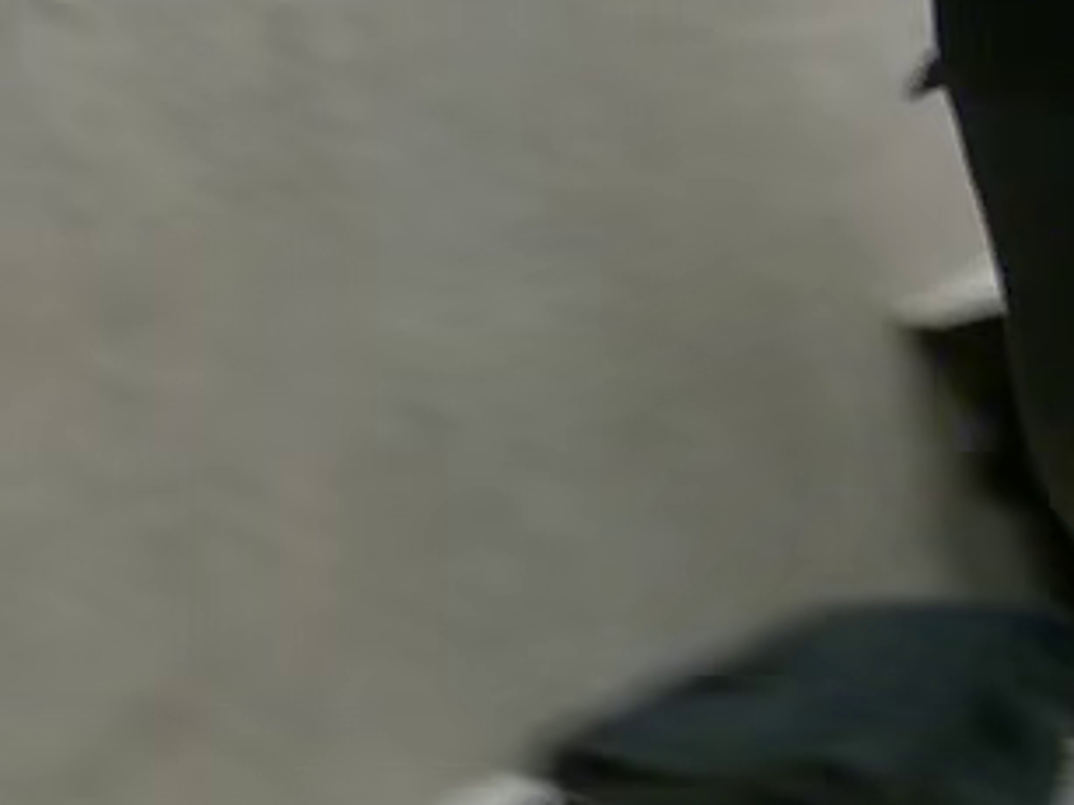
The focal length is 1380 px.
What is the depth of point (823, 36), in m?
1.706
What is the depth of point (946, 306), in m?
1.731
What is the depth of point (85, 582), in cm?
80.0
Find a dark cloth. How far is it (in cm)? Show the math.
Location: (879, 747)
Opposite edges: (560, 740), (1060, 772)
Size in the image = √((1060 − 560)² + (772 − 740)²) = 501 px
True size ≈ 22.0 cm
Depth = focal length × true size ÷ size in the image = 1380 × 22.0 ÷ 501 = 60.6 cm
